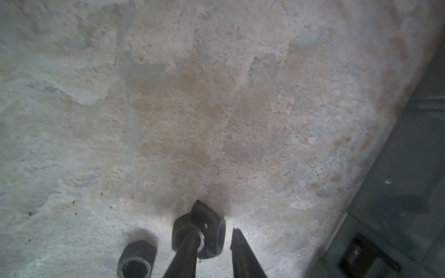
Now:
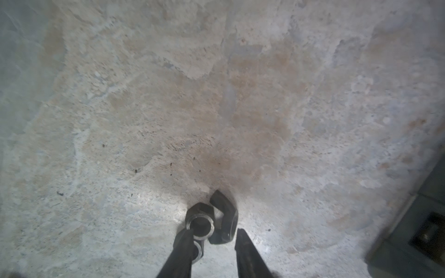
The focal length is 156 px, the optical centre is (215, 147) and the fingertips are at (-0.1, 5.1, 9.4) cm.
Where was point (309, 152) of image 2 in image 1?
[234, 178]
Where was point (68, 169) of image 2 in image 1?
out of view
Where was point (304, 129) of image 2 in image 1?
[225, 154]
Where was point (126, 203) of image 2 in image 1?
[24, 250]
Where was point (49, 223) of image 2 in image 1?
out of view
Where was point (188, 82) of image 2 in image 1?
[79, 108]
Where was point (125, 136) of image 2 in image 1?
[8, 174]
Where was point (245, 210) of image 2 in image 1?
[170, 244]
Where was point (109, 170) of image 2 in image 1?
out of view
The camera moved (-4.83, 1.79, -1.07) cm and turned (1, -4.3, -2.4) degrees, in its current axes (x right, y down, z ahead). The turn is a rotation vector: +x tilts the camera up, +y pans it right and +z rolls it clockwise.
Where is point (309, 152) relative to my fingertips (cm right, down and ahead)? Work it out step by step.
In image 1: (234, 178)
Lens distortion: small
With the camera's turn undone = (234, 178) rotated by (-1, 4.3, 2.4) degrees = (245, 182)
Shift in x = 245 - 309 = -64 px
Pixels from centre = 245 - 215 = 30 px
Depth = (focal length * move right - pixels from centre * move ahead) / shift = (156 * (-4.83) - 30 * (-1.07)) / (-64) = (-753.48 - (-32.1)) / (-64) = -721.38 / (-64) = 11.3 cm
Right of the camera = (x - centre x) * depth / focal length = (309 - 215) * 11.3 / 156 = 6.8 cm
Down from the camera = (y - centre y) * depth / focal length = (152 - 147) * 11.3 / 156 = 0.4 cm
Offset = (right, down, depth) - fingertips = (6.8, 0.4, 11.3) - (-0.1, 5.1, 9.4) = (6.9, -4.7, 1.9) cm
Between the fingers? no
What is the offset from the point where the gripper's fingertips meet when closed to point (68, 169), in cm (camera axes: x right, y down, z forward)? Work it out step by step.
In image 1: out of view, so can't triangulate
Estimated depth: about 10.9 cm
Right of the camera = (x - centre x) * depth / focal length = (68 - 215) * 10.9 / 156 = -10.3 cm
Down from the camera = (y - centre y) * depth / focal length = (169 - 147) * 10.9 / 156 = 1.5 cm
Offset = (right, down, depth) - fingertips = (-10.3, 1.5, 10.9) - (-0.1, 5.1, 9.4) = (-10.2, -3.6, 1.5) cm
Between the fingers? no
